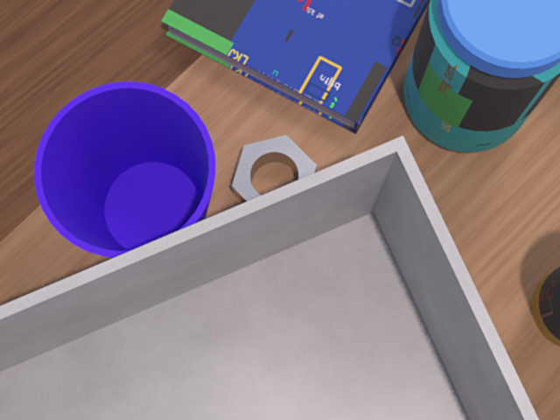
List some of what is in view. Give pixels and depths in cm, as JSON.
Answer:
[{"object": "cup", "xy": [124, 168], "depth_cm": 50.6}]

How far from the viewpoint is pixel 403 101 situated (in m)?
0.518

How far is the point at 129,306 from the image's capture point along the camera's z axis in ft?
1.533

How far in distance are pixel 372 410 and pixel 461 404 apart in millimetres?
45

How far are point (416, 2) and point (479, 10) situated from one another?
0.386 feet

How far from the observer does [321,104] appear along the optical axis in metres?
0.498

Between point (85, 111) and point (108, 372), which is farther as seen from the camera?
point (108, 372)

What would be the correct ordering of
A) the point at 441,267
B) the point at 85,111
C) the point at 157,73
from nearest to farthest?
the point at 441,267
the point at 85,111
the point at 157,73

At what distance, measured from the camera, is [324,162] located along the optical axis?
1.680ft

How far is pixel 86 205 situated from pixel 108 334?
0.068 meters

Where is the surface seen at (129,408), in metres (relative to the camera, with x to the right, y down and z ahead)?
(-0.075, 0.099, 0.484)

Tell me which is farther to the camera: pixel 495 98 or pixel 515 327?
pixel 515 327

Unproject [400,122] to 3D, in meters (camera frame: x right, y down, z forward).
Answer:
(0.064, -0.047, 0.516)

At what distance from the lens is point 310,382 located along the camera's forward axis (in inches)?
19.09

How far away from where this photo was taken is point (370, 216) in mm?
502

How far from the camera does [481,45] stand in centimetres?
39.2

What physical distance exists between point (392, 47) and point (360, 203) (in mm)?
94

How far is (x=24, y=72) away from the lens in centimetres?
52.6
